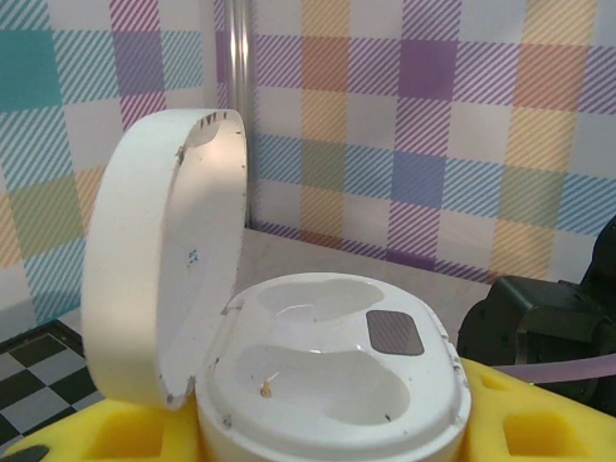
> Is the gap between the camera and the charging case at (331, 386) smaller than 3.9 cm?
no
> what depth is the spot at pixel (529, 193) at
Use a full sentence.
Along the camera's viewing axis, the spot at pixel (529, 193) is 72.8 cm out.
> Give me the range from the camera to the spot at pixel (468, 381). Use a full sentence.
Relative to the camera, the spot at pixel (468, 381) sits at a depth of 7.6 cm.
